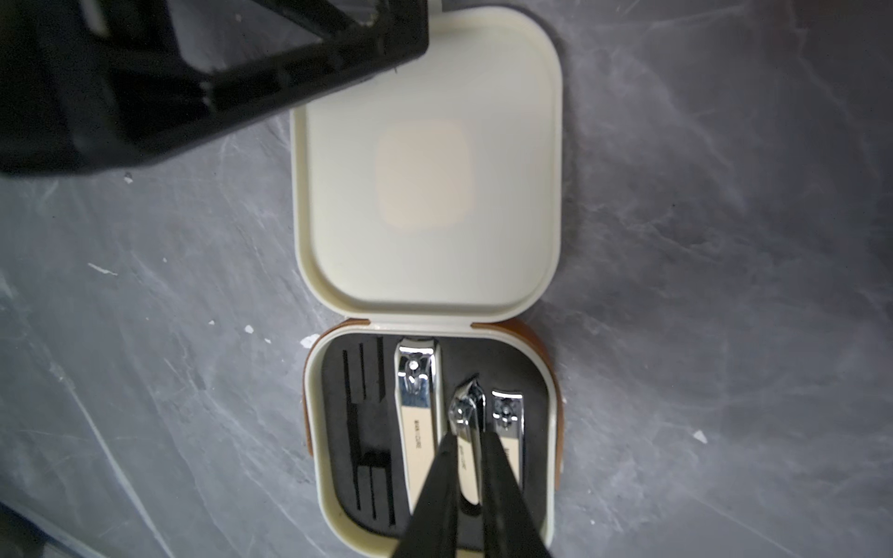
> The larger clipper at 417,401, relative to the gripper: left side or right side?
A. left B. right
A.
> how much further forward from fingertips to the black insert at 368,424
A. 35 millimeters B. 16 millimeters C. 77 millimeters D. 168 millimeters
A.
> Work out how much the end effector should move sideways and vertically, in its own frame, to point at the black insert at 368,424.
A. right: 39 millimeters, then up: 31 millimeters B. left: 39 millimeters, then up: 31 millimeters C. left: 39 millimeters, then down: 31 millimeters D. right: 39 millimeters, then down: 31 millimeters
C.
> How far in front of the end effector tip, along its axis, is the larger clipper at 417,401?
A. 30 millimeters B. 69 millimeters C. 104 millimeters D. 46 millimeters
A.
